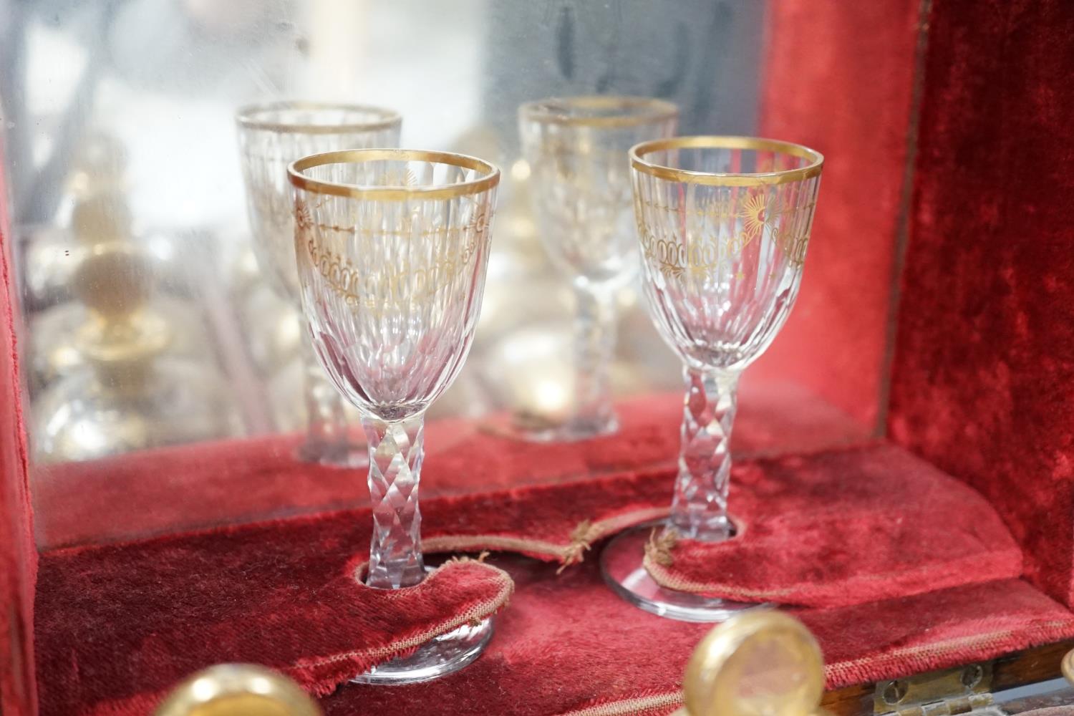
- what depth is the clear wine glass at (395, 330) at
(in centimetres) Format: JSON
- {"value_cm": 43.7}
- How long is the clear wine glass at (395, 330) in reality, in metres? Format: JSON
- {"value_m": 0.125}
